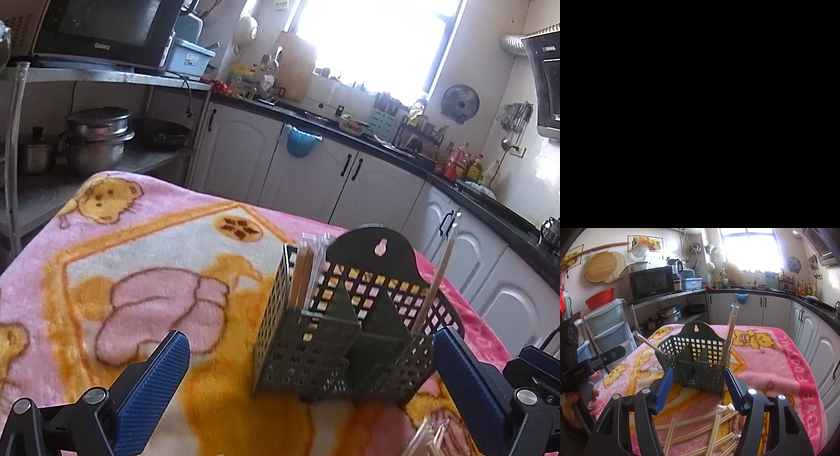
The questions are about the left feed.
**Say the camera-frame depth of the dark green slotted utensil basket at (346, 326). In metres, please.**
0.212

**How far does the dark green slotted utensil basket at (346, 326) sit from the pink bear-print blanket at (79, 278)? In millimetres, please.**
298

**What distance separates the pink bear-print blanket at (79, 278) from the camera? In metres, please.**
0.291

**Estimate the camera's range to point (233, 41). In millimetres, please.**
1621

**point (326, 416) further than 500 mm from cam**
No

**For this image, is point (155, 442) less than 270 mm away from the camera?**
Yes

